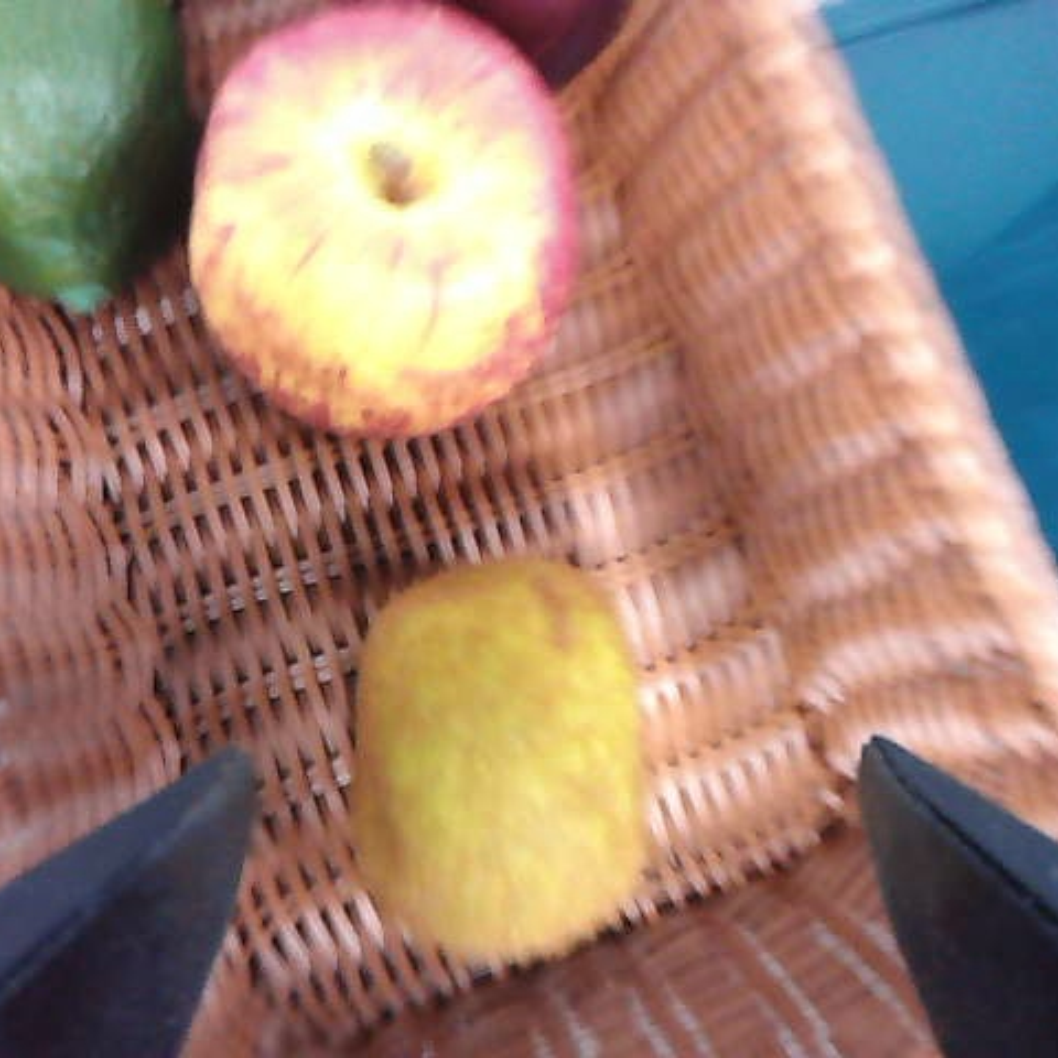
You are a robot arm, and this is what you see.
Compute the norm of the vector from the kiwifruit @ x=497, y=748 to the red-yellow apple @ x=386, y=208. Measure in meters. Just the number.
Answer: 0.090
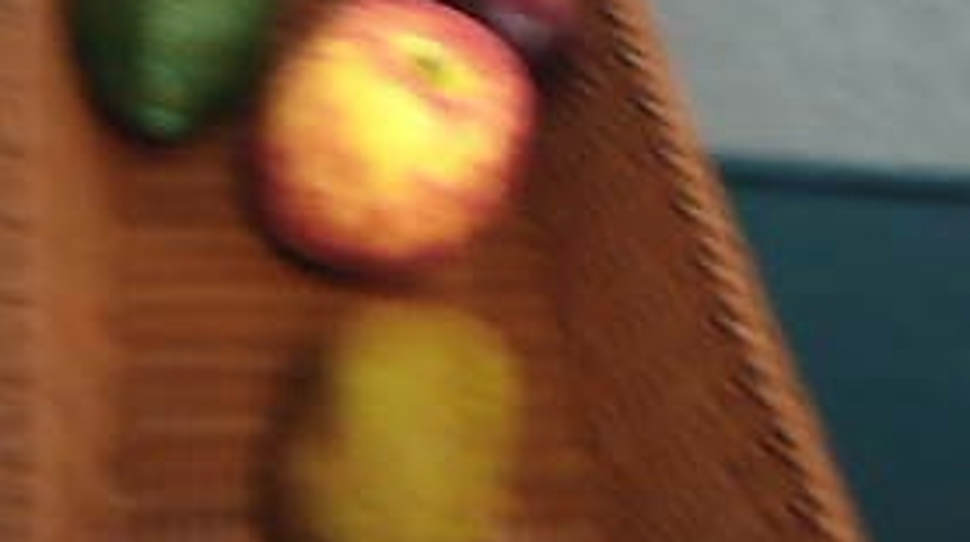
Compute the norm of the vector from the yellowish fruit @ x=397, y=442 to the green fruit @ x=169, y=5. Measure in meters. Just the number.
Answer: 0.144
